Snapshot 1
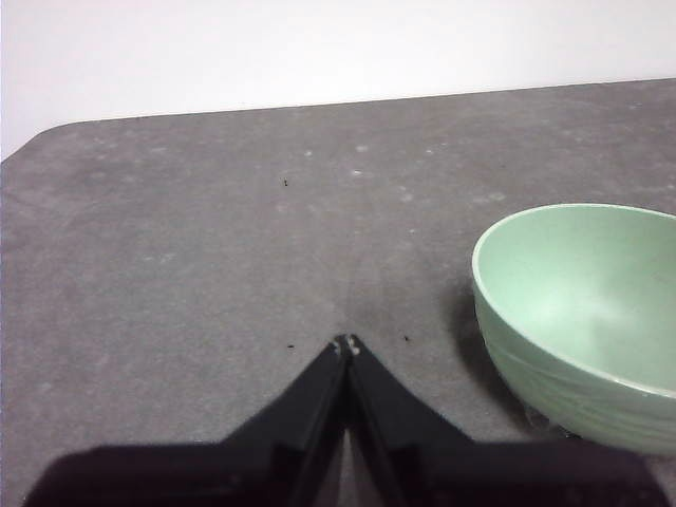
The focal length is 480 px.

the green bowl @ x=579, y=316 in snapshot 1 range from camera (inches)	11.9
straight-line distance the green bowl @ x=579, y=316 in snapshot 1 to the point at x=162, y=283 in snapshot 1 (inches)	11.8
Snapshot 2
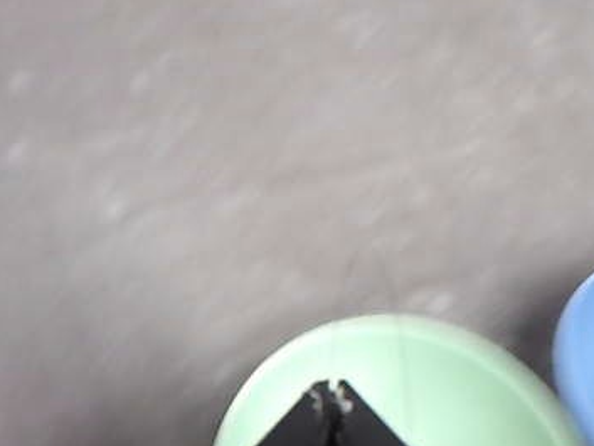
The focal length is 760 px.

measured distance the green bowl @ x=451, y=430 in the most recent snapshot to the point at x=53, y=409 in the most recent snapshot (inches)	8.1
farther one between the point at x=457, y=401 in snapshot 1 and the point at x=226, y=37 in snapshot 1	point at x=226, y=37 in snapshot 1
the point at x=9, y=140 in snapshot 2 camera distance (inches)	21.1
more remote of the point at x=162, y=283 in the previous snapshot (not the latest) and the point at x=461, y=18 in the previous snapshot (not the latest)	point at x=461, y=18 in the previous snapshot (not the latest)
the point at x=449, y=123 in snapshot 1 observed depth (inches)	26.4
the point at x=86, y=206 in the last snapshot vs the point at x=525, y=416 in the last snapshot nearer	point at x=525, y=416 in the last snapshot
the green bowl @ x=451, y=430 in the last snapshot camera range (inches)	14.3
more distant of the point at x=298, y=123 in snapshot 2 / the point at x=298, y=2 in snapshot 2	point at x=298, y=2 in snapshot 2
